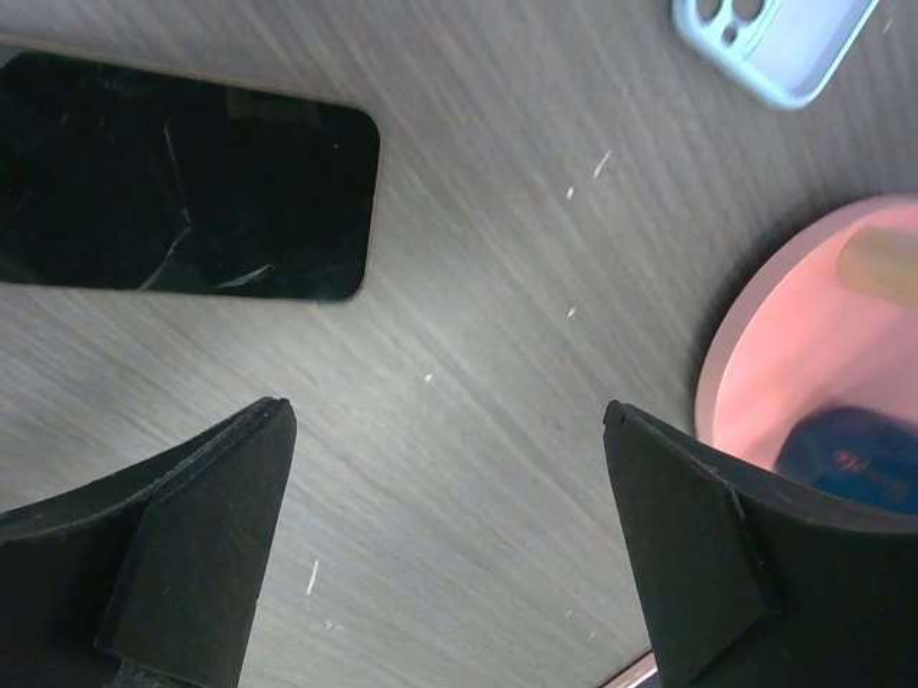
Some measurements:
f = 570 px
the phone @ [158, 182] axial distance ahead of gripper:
3.3 inches
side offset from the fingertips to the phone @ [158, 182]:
3.9 inches to the left
